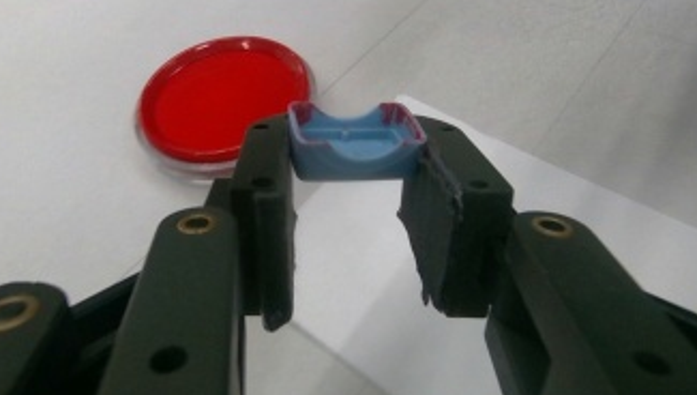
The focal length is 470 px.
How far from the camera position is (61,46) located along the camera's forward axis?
250 mm

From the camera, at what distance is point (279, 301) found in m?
0.081

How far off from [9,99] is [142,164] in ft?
0.318

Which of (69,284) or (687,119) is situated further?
(687,119)

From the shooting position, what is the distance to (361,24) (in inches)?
9.58

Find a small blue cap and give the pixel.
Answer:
[357,142]

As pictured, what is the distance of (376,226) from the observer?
0.561 feet

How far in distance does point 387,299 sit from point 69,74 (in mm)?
205

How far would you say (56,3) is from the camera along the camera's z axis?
279 mm

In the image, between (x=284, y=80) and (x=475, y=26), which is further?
(x=475, y=26)

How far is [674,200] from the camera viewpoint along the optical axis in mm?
172

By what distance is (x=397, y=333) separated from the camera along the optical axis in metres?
0.147

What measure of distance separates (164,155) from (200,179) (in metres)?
0.017

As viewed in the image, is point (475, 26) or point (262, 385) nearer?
point (262, 385)

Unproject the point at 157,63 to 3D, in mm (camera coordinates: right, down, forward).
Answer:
(-99, -70, 235)

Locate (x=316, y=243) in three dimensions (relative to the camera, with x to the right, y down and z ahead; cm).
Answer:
(-1.2, 1.7, 16.7)

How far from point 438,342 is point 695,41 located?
0.191 meters

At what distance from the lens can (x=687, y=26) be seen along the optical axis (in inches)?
9.01
